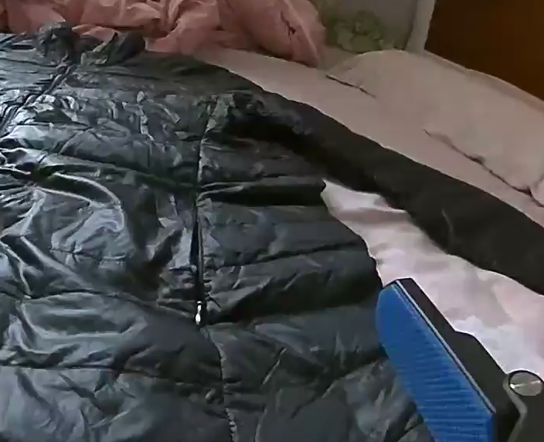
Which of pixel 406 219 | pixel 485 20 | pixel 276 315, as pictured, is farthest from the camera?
pixel 485 20

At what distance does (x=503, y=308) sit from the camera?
0.33m

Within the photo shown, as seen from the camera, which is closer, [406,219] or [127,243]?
[127,243]

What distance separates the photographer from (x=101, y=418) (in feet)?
0.53

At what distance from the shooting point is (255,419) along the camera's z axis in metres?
0.19

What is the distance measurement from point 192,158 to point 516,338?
0.30 m

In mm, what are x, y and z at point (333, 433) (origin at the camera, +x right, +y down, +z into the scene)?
(30, 92, 191)

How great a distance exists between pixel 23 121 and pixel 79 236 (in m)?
0.20

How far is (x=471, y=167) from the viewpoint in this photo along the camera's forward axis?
64.0cm

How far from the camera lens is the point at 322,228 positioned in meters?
0.34

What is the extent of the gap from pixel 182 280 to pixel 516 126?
578mm

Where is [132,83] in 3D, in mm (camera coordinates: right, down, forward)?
(-182, -180, 589)

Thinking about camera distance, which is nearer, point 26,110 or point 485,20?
point 26,110

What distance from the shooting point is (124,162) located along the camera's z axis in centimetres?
37.8

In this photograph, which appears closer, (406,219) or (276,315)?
(276,315)

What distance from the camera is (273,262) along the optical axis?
11.46 inches

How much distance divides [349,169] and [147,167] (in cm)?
21.3

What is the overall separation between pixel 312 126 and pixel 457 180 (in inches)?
7.48

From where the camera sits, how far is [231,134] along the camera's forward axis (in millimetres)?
509

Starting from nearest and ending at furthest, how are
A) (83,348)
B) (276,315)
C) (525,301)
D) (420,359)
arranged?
(420,359) < (83,348) < (276,315) < (525,301)

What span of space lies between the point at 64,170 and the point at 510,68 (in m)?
1.15

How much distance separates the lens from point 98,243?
269 mm

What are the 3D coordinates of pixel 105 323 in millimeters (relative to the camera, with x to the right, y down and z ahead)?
(-75, 50, 209)
